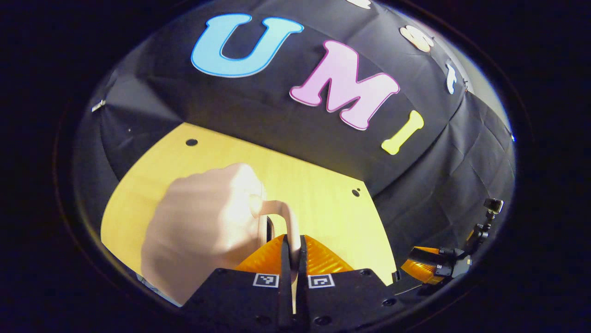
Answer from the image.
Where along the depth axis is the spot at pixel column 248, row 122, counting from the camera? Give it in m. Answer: 0.540 metres
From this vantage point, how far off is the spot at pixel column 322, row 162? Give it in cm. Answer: 70.3 centimetres
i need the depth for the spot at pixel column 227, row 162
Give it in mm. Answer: 567 millimetres
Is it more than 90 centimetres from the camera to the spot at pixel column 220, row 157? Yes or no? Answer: no
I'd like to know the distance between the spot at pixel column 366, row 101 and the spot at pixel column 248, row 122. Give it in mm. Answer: 462 millimetres
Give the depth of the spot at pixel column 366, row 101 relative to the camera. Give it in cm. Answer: 45.8 centimetres
